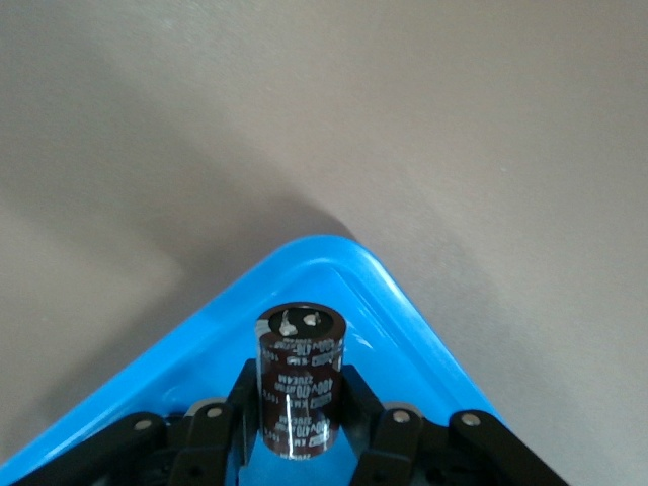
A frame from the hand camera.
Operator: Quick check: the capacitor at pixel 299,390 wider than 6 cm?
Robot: No.
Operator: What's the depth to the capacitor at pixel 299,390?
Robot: 12.2 cm.
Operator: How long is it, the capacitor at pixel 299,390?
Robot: 5.2 cm.
